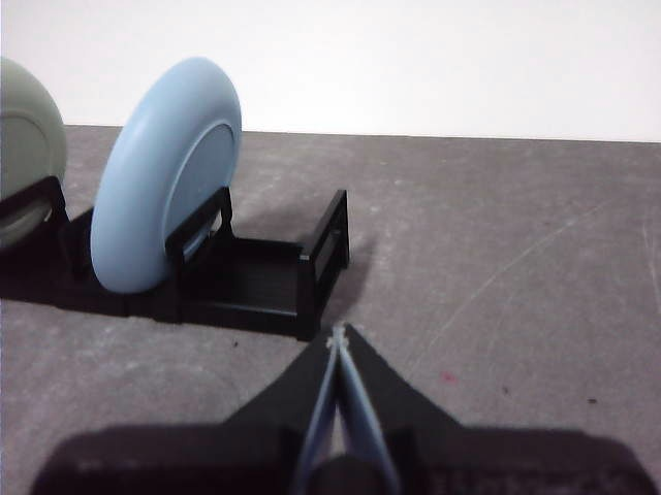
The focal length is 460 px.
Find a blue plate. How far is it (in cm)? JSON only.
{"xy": [176, 152], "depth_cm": 30.9}
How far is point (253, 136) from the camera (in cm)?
81.2
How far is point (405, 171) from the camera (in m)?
0.65
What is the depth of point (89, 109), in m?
0.91
